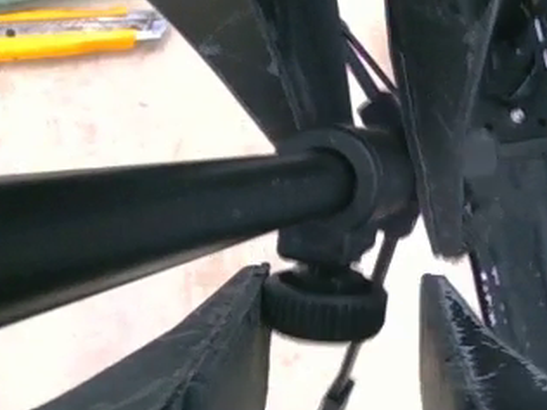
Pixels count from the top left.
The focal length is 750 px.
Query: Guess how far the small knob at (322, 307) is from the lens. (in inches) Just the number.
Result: 4.7
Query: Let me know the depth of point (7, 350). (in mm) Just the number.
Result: 436
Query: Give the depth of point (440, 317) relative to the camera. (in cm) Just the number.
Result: 11.3
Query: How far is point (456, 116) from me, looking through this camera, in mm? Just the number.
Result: 136
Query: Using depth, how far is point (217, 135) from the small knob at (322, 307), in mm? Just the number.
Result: 371
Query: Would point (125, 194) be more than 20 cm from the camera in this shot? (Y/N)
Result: N
